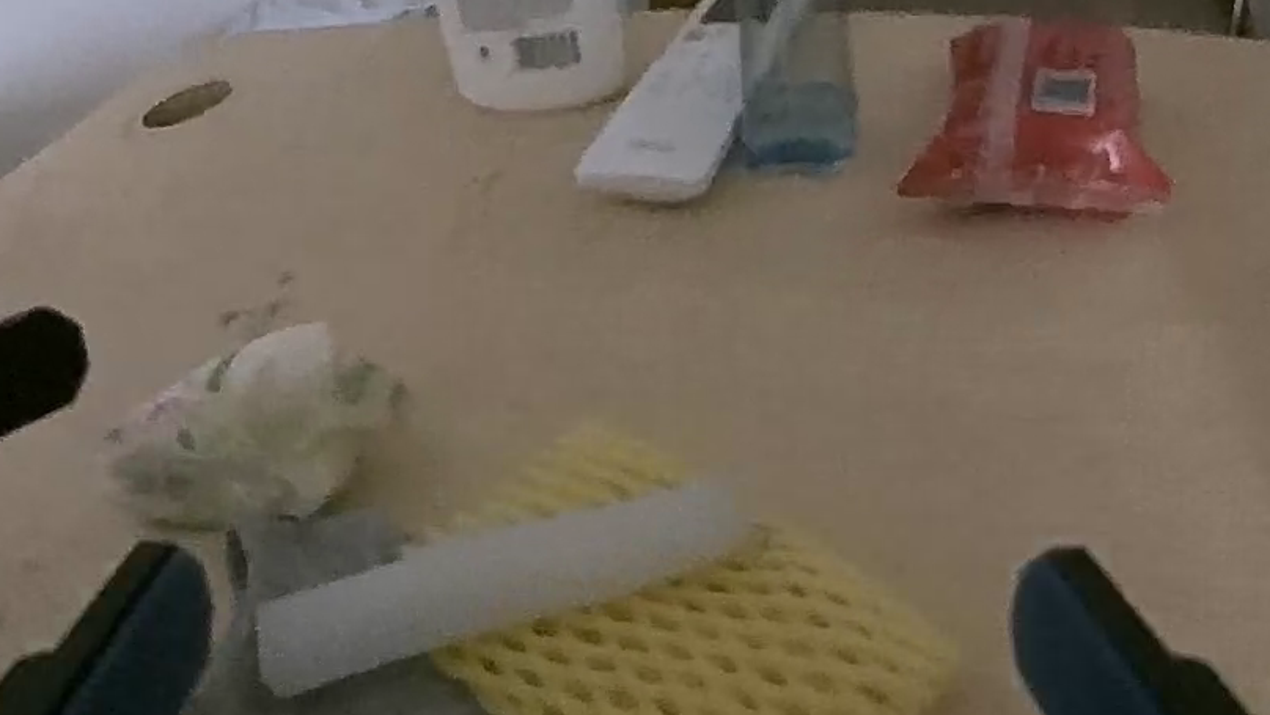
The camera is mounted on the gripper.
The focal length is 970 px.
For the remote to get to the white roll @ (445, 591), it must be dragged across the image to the left.
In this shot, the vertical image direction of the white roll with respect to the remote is down.
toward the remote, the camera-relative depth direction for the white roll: farther
